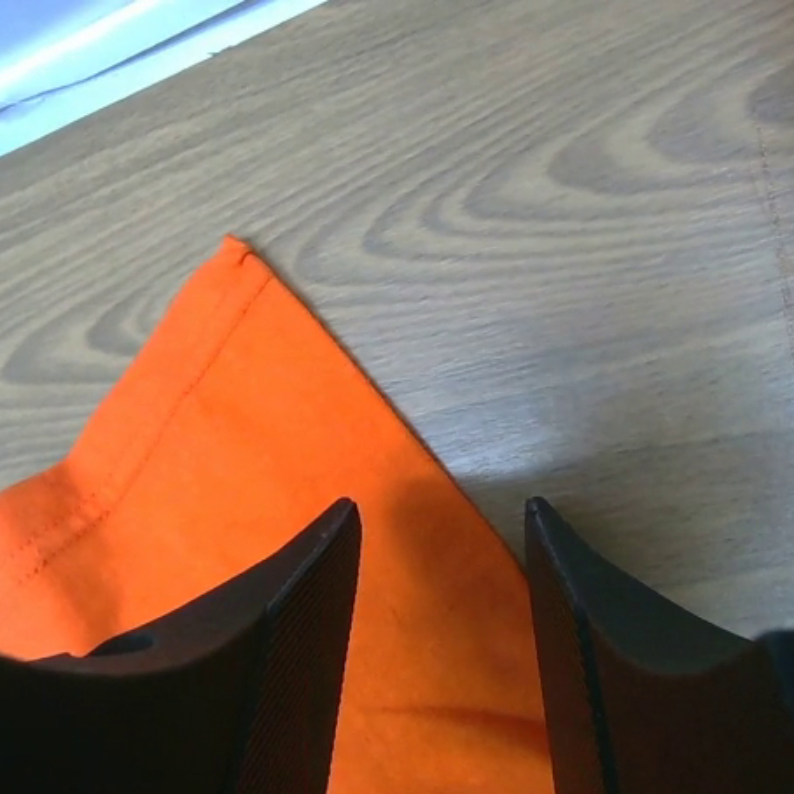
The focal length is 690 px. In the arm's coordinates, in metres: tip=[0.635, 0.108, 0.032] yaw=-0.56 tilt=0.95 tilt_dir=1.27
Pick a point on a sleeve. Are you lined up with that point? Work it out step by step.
Sleeve: pixel (219, 422)
Where the gripper would land if it went straight down: (455, 509)
Error right in the picture ≈ -0.065 m
Error up in the picture ≈ 0.022 m
Picture right, in the arm's axes = (cos(yaw), sin(yaw)) = (cos(-0.56), sin(-0.56)) = (0.847, -0.531)
Picture up, in the arm's axes = (-sin(yaw), cos(yaw)) = (0.531, 0.847)
Move = error right × picture right + error up × picture up = -0.065 × (0.847, -0.531) + 0.022 × (0.531, 0.847) = (-0.043, 0.053) m
Target = tip + move = (0.635, 0.108) + (-0.043, 0.053) = (0.592, 0.161) m
Length of the move = √((-0.043)² + 0.053²) = 0.068 m
Lined up (within 0.02 m)? 0.068 ≥ 0.02, so no
